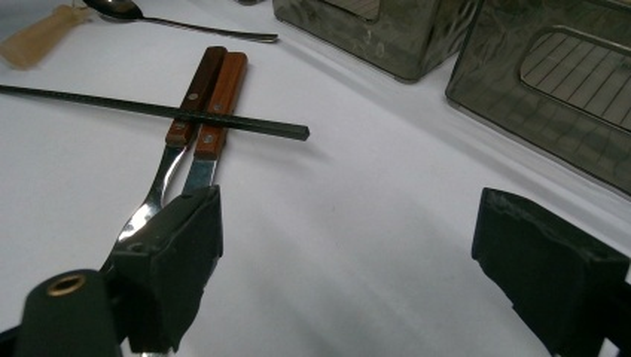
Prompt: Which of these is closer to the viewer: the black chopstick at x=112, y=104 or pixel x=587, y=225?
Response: pixel x=587, y=225

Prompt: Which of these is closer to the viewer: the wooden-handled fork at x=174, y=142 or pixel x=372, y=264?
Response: pixel x=372, y=264

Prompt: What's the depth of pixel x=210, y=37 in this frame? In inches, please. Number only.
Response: 10.5

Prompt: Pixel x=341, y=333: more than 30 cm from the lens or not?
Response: no

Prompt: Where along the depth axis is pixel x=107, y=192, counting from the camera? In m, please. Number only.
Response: 0.168

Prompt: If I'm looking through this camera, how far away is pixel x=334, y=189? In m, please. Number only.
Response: 0.168

